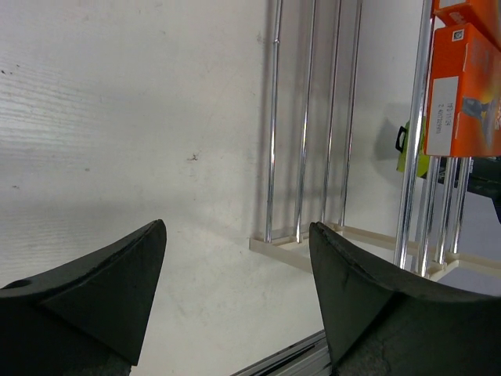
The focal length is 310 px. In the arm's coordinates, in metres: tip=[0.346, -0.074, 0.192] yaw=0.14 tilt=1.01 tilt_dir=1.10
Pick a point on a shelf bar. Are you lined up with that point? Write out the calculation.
Shelf bar: pixel (427, 19)
Going straight down, the gripper lands at: (113, 192)
Error right in the picture ~ 0.175 m
Error up in the picture ~ 0.141 m
Picture right, in the arm's axes = (cos(yaw), sin(yaw)) = (cos(0.14), sin(0.14)) = (0.990, 0.140)
Picture up, in the arm's axes = (-sin(yaw), cos(yaw)) = (-0.140, 0.990)
Move = error right * picture right + error up * picture up = 0.175 * (0.990, 0.140) + 0.141 * (-0.140, 0.990) = (0.154, 0.164) m
New position = tip + move = (0.346, -0.074) + (0.154, 0.164) = (0.500, 0.090) m
Length of the move = sqrt(0.154**2 + 0.164**2) = 0.225 m
Lined up (within 0.02 m)? 0.225 >= 0.02, so no
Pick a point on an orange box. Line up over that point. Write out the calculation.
Orange box: pixel (463, 117)
Going straight down, the gripper lands at: (113, 192)
Error right in the picture ~ 0.190 m
Error up in the picture ~ 0.065 m
Picture right, in the arm's axes = (cos(yaw), sin(yaw)) = (cos(0.14), sin(0.14)) = (0.990, 0.140)
Picture up, in the arm's axes = (-sin(yaw), cos(yaw)) = (-0.140, 0.990)
Move = error right * picture right + error up * picture up = 0.190 * (0.990, 0.140) + 0.065 * (-0.140, 0.990) = (0.179, 0.091) m
New position = tip + move = (0.346, -0.074) + (0.179, 0.091) = (0.525, 0.017) m
Length of the move = sqrt(0.179**2 + 0.091**2) = 0.201 m
Already lined up (within 0.02 m)? 0.201 >= 0.02, so no
